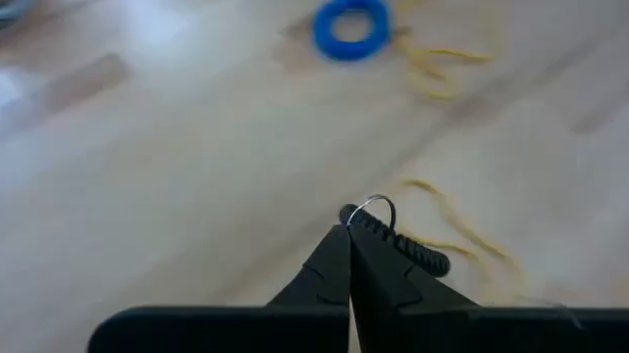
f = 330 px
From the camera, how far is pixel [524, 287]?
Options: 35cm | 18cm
18cm
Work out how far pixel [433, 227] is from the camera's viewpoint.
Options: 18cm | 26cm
18cm
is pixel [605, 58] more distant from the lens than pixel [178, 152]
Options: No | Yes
Yes
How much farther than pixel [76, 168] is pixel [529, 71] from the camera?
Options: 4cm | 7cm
4cm
